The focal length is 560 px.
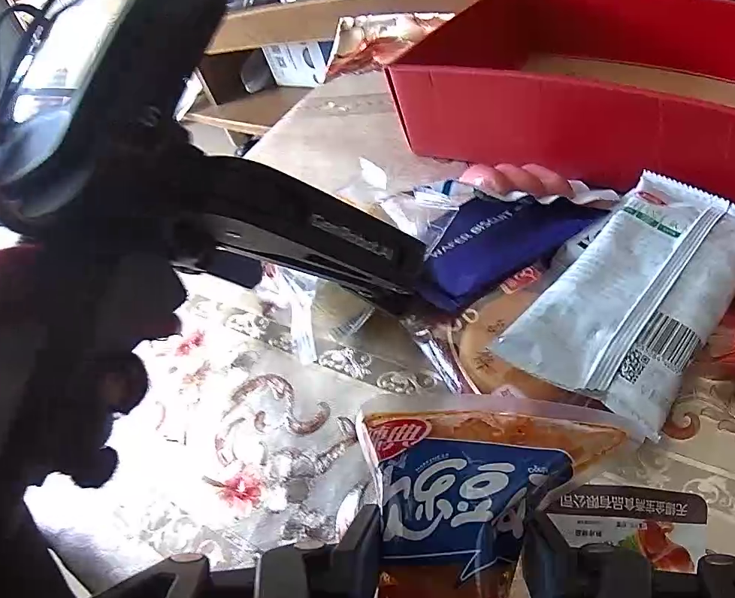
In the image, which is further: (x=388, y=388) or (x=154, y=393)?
(x=154, y=393)

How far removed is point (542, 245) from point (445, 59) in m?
0.178

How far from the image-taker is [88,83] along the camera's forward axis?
0.122 meters

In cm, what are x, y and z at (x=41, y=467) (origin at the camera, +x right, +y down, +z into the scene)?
(-10.5, 4.7, 15.0)

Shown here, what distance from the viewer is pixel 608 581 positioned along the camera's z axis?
0.072 metres

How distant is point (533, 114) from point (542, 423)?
8.28 inches

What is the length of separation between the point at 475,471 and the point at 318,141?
34.9cm

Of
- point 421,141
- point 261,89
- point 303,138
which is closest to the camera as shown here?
point 421,141

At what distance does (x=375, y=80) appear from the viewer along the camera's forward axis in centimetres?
47.1

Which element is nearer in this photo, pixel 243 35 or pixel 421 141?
pixel 421 141

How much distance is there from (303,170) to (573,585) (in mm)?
357

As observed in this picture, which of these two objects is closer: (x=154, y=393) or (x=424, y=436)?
(x=424, y=436)

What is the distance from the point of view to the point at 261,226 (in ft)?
0.539

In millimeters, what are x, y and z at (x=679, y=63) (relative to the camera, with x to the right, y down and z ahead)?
(227, -192, 355)

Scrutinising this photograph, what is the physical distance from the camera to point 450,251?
0.260 metres

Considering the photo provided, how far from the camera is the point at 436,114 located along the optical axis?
1.077 ft

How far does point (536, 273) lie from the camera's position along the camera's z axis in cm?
24.2

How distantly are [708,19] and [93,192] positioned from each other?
0.402 metres

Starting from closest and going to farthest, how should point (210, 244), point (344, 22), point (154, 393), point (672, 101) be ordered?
point (210, 244), point (672, 101), point (154, 393), point (344, 22)

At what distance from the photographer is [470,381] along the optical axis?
0.223 meters

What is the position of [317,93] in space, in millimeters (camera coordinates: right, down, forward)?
(-49, -187, 487)

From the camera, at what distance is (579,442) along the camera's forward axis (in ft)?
0.402

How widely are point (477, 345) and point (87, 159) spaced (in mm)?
163
